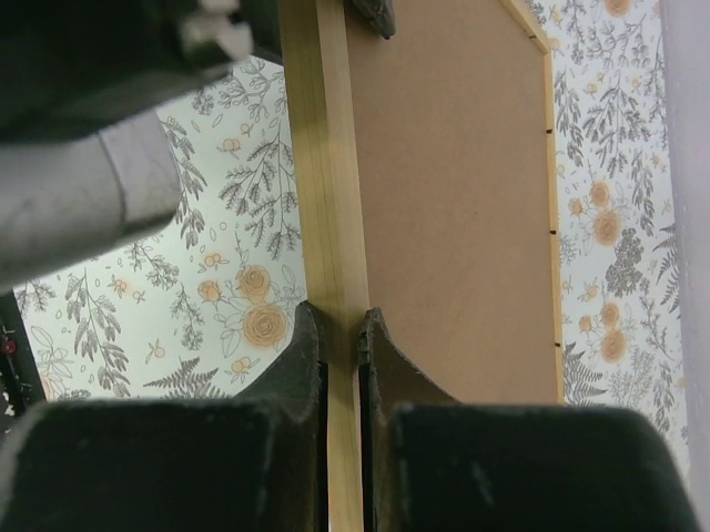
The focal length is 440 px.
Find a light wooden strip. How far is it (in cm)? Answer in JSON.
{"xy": [314, 41], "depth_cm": 12.9}
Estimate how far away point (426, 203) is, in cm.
21.7
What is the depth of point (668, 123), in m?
0.525
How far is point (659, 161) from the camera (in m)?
0.526
